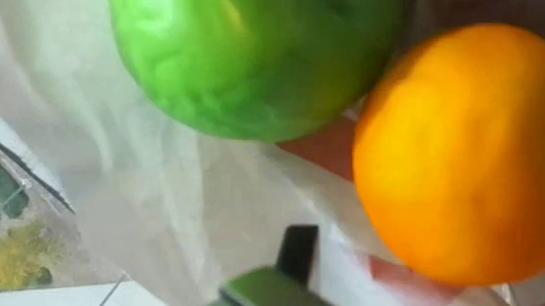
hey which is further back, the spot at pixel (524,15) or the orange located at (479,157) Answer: The spot at pixel (524,15).
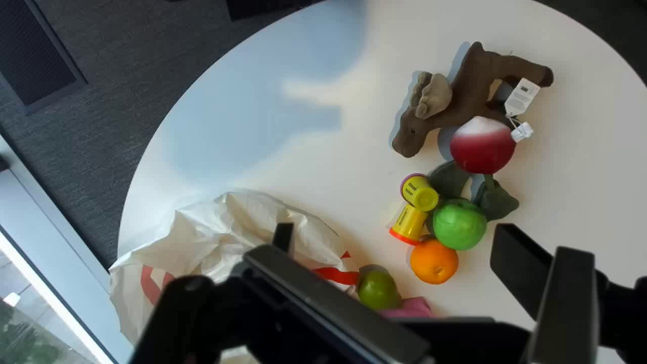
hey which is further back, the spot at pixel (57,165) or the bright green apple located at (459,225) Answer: The spot at pixel (57,165).
